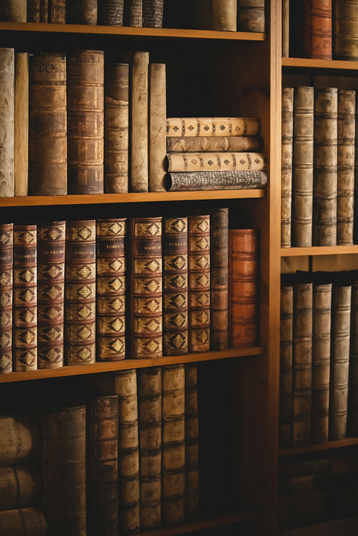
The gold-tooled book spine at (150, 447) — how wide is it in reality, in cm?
4.6 centimeters.
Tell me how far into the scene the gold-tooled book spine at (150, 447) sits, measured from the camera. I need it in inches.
82.7 inches.
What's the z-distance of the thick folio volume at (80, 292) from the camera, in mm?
1992 millimeters.
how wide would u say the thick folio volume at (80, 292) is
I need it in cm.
6.3 centimeters.
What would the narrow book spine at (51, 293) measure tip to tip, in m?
0.300 meters.
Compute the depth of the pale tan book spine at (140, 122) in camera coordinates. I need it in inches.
78.9 inches.
